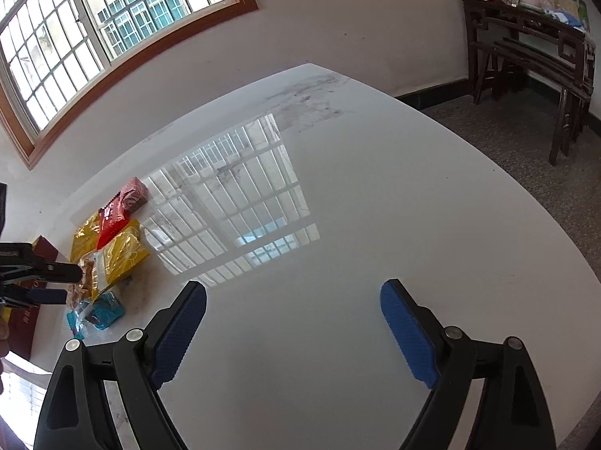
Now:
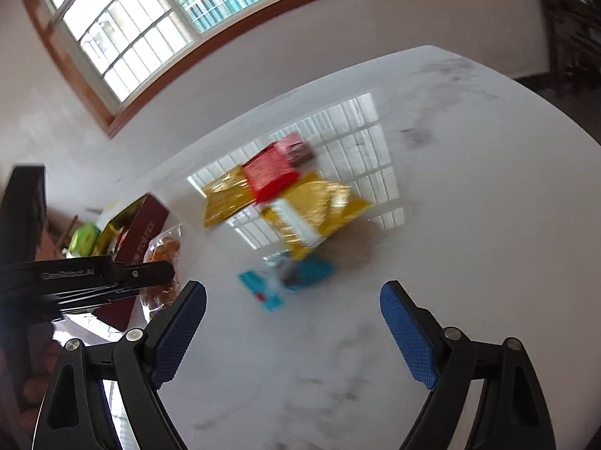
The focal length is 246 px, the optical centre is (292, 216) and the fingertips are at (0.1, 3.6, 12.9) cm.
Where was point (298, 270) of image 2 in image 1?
[94, 313]
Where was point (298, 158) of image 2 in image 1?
[130, 206]
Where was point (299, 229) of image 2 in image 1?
[99, 278]
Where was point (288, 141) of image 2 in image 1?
[127, 188]
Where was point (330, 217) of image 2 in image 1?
[119, 267]
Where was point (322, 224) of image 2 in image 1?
[111, 273]
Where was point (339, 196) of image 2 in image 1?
[131, 247]
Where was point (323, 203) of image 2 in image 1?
[119, 254]
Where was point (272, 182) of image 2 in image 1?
[108, 230]
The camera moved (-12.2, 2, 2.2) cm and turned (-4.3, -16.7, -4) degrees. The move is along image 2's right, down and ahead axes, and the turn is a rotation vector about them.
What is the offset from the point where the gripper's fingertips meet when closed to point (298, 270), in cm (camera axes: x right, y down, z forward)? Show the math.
In image 1: (94, 313)
Lens distortion: too large to triangulate
Estimated depth: about 16.4 cm
Right of the camera = (x - centre x) * depth / focal length = (298 - 292) * 16.4 / 246 = 0.4 cm
Down from the camera = (y - centre y) * depth / focal length = (270 - 216) * 16.4 / 246 = 3.6 cm
From the fingertips = (right, down, depth) - fingertips = (0.4, 3.6, 16.4) - (0.1, 3.6, 12.9) = (0.3, 0.0, 3.5) cm
Between the fingers? no
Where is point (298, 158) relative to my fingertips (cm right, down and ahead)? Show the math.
In image 1: (130, 206)
Lens distortion: too large to triangulate
Estimated depth: about 27.9 cm
Right of the camera = (x - centre x) * depth / focal length = (298 - 292) * 27.9 / 246 = 0.7 cm
Down from the camera = (y - centre y) * depth / focal length = (158 - 216) * 27.9 / 246 = -6.6 cm
From the fingertips = (right, down, depth) - fingertips = (0.7, -6.6, 27.9) - (0.1, 3.6, 12.9) = (0.6, -10.2, 15.0) cm
Between the fingers? no
